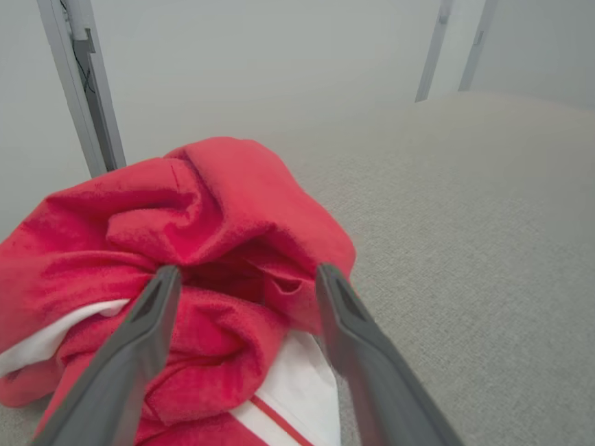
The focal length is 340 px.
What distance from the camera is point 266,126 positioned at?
2.771ft

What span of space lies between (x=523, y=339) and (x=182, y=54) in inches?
26.00

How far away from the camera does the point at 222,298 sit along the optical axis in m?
0.121

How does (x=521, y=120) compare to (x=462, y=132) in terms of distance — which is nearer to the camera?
(x=462, y=132)

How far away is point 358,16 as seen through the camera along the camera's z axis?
0.877 meters

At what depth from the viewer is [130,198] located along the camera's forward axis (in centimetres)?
14.7

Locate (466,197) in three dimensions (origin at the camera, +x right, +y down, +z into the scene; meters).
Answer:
(0.169, -0.025, 0.376)

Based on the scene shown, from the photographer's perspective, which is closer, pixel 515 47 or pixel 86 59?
pixel 86 59

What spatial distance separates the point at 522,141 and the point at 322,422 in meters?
0.538

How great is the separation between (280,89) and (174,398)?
2.639ft

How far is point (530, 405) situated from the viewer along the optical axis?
18.8 cm

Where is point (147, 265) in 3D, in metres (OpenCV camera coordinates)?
(-0.062, 0.018, 0.131)

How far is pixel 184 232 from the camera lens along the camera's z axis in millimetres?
133

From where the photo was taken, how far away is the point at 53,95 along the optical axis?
1.625ft

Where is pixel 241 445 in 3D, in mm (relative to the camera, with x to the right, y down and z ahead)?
(-19, 80, 113)

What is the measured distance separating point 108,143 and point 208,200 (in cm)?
56.6

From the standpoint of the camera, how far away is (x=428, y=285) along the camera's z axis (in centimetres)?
26.0

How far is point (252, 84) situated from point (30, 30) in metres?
0.428

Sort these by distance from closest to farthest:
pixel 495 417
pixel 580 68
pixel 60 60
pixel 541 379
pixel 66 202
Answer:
pixel 66 202 < pixel 495 417 < pixel 541 379 < pixel 60 60 < pixel 580 68

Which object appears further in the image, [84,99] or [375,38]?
[375,38]

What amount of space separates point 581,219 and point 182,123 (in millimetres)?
636

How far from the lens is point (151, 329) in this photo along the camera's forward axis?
7.5 cm

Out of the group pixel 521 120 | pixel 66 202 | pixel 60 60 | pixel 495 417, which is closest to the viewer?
pixel 66 202
